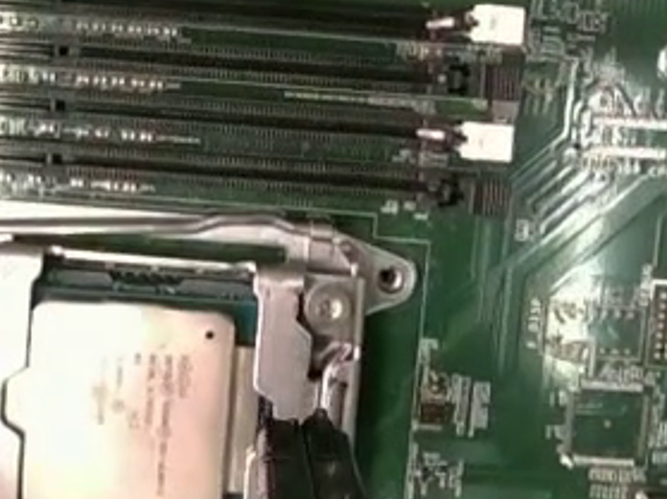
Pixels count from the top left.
The distance from the camera to the spot at (641, 337) comes out to 19.7 centimeters.
Looking through the camera, the spot at (586, 452) is about 20.0 centimeters away.
The spot at (362, 399) and the spot at (548, 373) sit about 3.8 centimeters from each other.
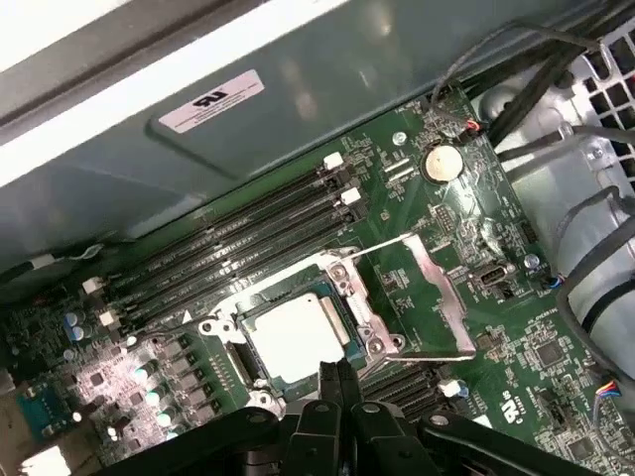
The distance from the camera to the spot at (233, 338) comes out to 22.8 centimeters.
Looking through the camera, the spot at (227, 273) is about 22.9 centimeters away.
The spot at (159, 213) and the spot at (379, 176) sit about 12.4 centimeters from each other.
